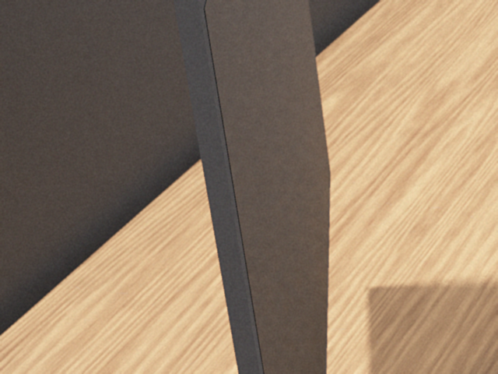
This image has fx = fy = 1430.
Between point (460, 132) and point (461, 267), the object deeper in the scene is point (460, 132).
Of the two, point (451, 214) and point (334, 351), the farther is point (451, 214).
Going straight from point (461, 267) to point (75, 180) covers 0.352 metres.
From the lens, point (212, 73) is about 0.482 metres away.
